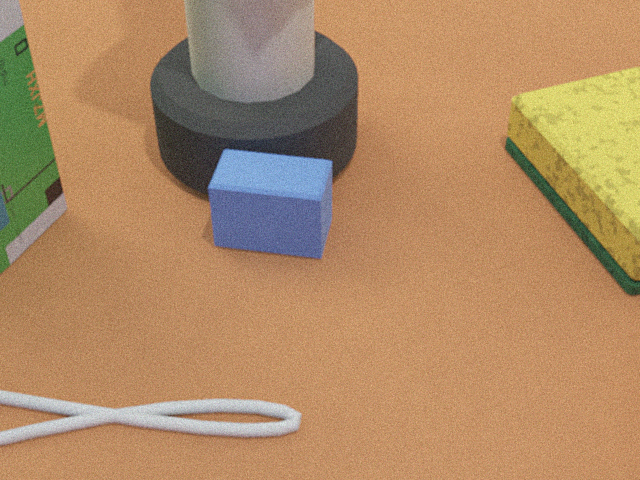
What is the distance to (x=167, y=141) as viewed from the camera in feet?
1.157

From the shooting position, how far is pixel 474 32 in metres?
0.442

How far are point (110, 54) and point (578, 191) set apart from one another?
21.1 centimetres

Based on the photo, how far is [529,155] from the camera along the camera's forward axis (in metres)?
0.360

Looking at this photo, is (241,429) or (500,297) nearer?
(241,429)

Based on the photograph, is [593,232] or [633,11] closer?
[593,232]

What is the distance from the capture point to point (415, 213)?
352 mm

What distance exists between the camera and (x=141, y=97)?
40.6 centimetres

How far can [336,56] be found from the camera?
36.3 centimetres

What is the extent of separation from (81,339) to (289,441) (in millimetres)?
76

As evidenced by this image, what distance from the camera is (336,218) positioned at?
13.78 inches

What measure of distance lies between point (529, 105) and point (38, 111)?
169 millimetres

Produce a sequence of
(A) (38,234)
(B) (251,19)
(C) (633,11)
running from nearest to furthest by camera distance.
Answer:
1. (B) (251,19)
2. (A) (38,234)
3. (C) (633,11)

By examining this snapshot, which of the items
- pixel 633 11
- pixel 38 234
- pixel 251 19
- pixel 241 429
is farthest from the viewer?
pixel 633 11

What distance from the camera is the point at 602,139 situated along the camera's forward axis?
341 mm

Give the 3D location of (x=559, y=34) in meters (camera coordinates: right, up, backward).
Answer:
(0.105, 0.090, -0.440)

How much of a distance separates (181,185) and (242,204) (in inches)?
1.92

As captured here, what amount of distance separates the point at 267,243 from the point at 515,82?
14.2 cm

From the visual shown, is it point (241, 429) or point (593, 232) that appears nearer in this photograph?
point (241, 429)

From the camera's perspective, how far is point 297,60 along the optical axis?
0.338 metres

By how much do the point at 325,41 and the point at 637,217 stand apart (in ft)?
0.432

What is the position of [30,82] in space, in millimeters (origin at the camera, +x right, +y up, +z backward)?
(-91, 50, -315)

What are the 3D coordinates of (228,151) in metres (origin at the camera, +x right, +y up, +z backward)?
(-0.031, 0.030, -0.333)
